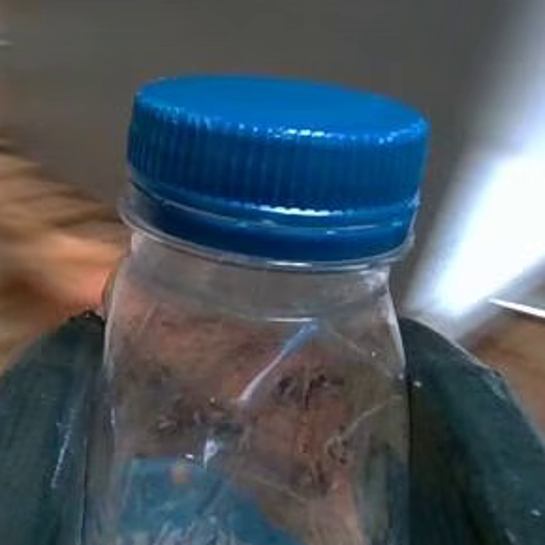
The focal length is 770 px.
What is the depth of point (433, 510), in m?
0.074
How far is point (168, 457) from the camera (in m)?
0.082
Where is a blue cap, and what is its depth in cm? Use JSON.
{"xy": [260, 168], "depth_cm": 6.8}
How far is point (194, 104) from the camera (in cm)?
7.3
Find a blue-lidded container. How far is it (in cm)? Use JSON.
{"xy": [218, 442], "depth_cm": 8.1}
